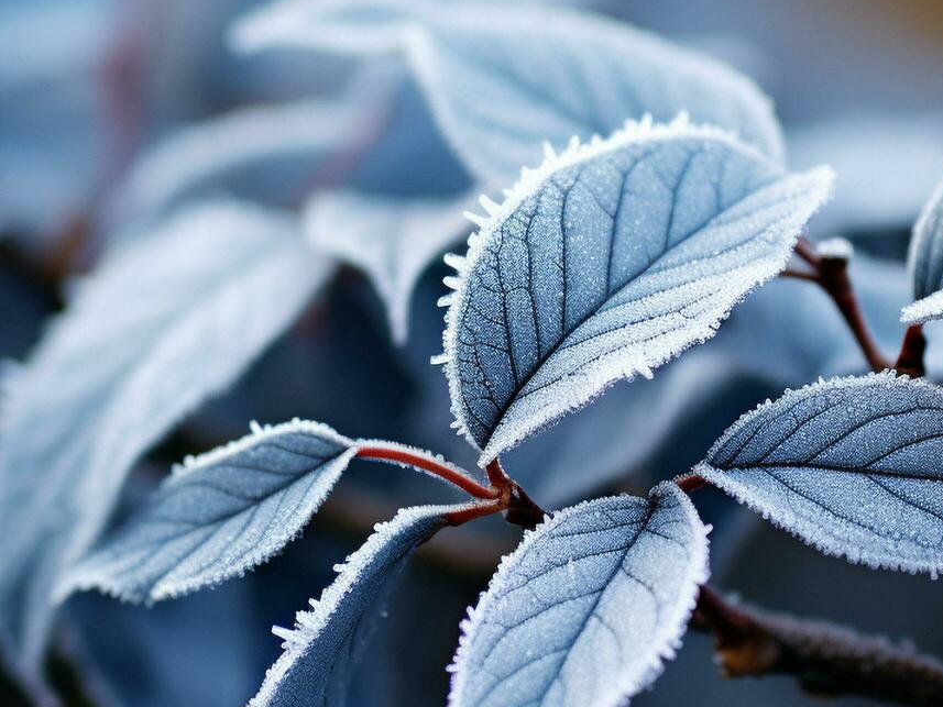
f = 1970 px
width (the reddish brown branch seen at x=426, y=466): 0.2 cm
